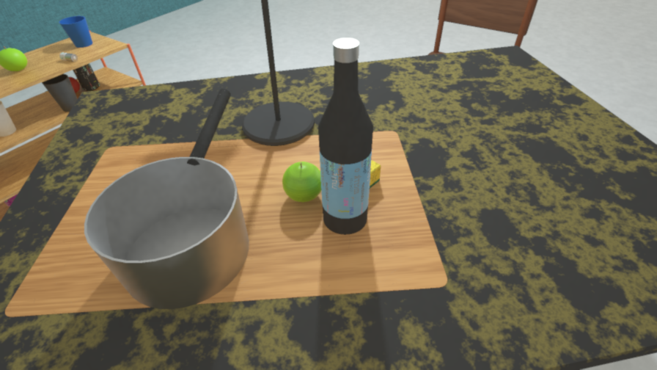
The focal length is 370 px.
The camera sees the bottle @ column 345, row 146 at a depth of 47.8 centimeters.
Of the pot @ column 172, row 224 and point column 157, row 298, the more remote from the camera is the pot @ column 172, row 224.
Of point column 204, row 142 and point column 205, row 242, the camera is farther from point column 204, row 142.
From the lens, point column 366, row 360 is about 45.5 centimeters away.
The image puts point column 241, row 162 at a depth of 74.6 centimeters.
